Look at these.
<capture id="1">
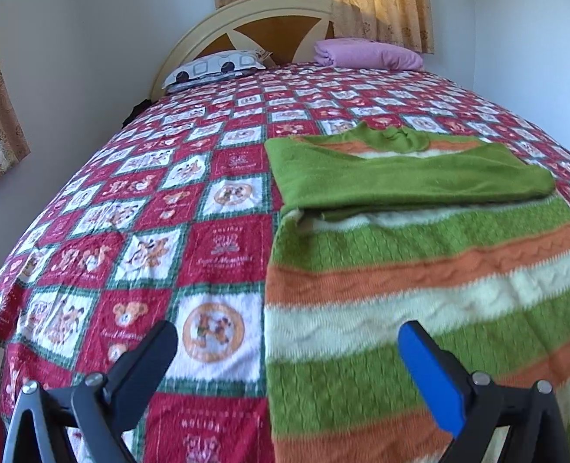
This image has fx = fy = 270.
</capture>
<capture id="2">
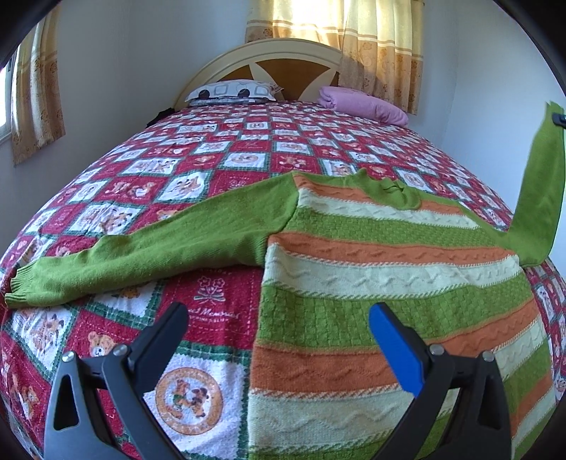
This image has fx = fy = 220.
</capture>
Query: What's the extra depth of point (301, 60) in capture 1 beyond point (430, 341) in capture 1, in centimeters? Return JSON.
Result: {"estimate_cm": 142.5}
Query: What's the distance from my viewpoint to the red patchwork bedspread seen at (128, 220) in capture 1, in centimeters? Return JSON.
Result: {"estimate_cm": 33.2}
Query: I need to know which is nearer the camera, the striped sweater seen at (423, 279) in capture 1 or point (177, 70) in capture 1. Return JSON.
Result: {"estimate": "striped sweater seen at (423, 279) in capture 1"}
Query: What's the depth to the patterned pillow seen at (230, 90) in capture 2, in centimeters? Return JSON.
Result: {"estimate_cm": 111.5}
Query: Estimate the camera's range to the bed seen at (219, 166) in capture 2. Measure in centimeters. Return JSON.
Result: {"estimate_cm": 37.0}
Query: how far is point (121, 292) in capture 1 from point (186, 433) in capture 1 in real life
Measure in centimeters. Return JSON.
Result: {"estimate_cm": 15.7}
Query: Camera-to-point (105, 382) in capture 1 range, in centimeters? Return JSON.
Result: {"estimate_cm": 6.0}
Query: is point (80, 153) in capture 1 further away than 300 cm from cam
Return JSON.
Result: {"estimate": false}
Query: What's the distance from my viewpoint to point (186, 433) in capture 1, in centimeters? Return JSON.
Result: {"estimate_cm": 12.7}
